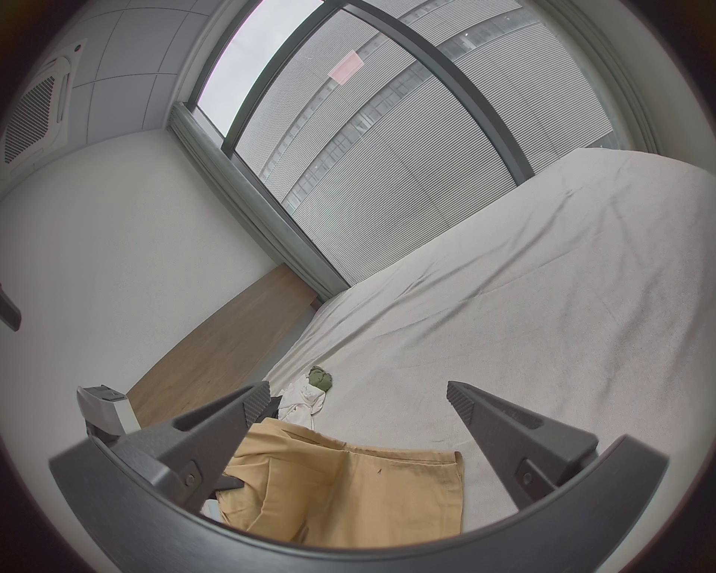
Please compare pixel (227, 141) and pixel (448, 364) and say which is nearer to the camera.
pixel (448, 364)

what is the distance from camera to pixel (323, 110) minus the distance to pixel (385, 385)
54.3 centimetres

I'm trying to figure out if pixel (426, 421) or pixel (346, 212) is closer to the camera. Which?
pixel (426, 421)

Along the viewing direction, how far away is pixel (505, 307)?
31.9 centimetres

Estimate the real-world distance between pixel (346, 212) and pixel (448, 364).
116.4 centimetres

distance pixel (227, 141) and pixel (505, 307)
204.6 centimetres

